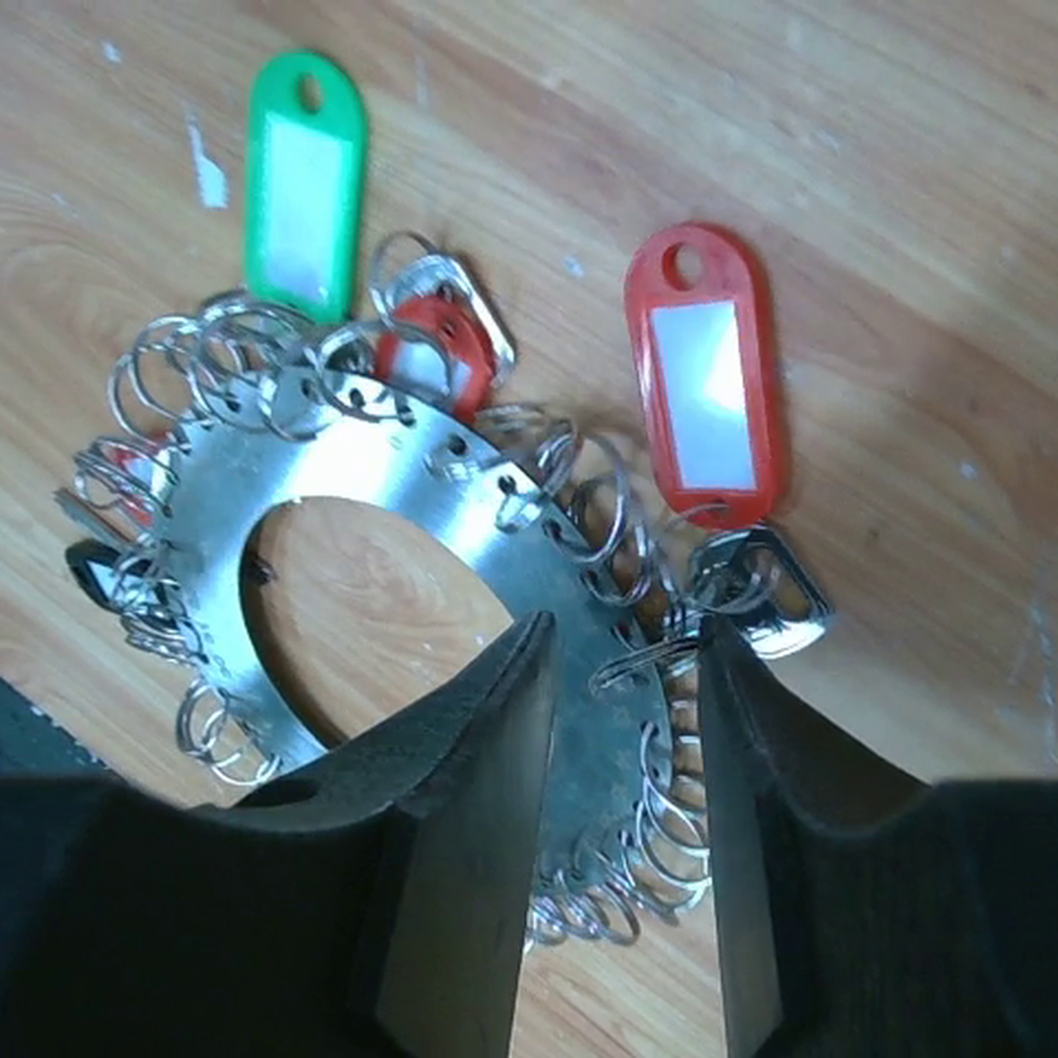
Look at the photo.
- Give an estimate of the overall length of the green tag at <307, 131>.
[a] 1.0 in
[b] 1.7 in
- b
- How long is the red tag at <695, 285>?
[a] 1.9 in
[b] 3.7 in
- a
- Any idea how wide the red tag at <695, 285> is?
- 0.9 in
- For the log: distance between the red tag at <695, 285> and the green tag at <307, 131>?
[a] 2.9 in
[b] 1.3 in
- a
